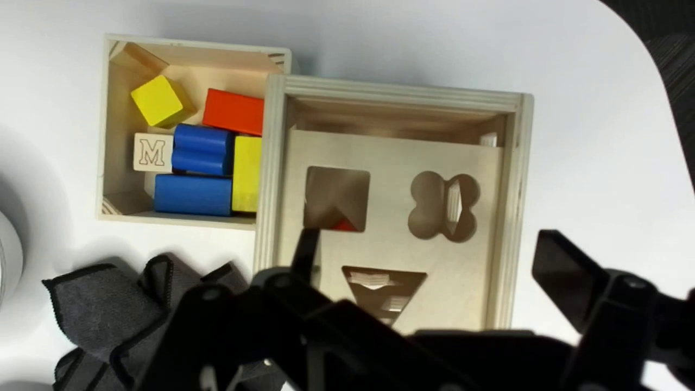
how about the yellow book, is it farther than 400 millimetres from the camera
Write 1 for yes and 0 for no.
no yellow book visible
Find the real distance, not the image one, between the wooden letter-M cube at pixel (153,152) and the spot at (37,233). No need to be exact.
139 millimetres
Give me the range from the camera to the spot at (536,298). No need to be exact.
365 millimetres
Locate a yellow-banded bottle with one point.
not in view
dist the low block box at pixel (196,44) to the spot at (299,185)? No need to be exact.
161 millimetres
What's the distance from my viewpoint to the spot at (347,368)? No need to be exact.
84 millimetres
